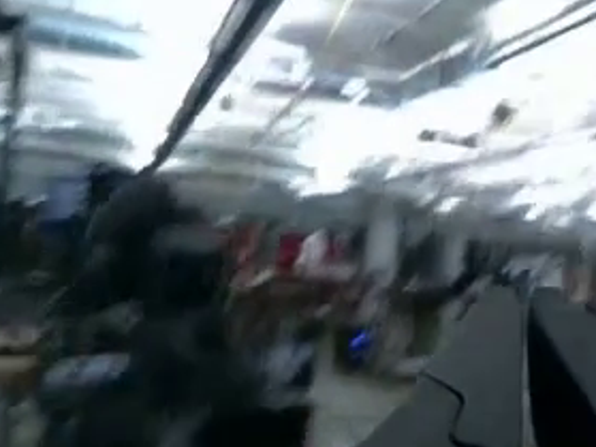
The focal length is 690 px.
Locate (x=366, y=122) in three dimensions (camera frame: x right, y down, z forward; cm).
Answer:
(49.7, -72.1, 497.8)

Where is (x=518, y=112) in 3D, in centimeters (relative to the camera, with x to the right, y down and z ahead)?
(152.4, -77.7, 463.6)

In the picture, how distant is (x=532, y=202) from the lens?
4628 mm

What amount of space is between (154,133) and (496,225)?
96.67 inches

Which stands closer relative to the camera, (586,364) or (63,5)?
(586,364)

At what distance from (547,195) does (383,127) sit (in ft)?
4.162

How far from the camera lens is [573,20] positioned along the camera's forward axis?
3575 mm

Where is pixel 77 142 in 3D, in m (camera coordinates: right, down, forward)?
(-1.457, -0.558, 5.134)

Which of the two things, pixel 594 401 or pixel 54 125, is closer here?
pixel 594 401

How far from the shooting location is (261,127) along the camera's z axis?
5.091 meters

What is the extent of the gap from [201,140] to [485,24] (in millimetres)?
2175

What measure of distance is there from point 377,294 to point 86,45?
251.4 cm

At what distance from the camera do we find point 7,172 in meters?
3.398

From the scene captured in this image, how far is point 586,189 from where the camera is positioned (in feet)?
14.718

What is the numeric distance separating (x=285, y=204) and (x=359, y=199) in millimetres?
529

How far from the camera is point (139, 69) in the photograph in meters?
4.900

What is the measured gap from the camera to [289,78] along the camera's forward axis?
16.575 feet

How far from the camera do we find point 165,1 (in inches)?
175.30

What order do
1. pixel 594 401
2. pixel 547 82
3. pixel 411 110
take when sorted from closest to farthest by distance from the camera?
pixel 594 401, pixel 547 82, pixel 411 110

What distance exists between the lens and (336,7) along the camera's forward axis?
13.990 ft

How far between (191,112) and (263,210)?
0.827 m

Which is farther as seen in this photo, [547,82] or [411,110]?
[411,110]

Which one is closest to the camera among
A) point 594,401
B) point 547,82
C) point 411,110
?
point 594,401
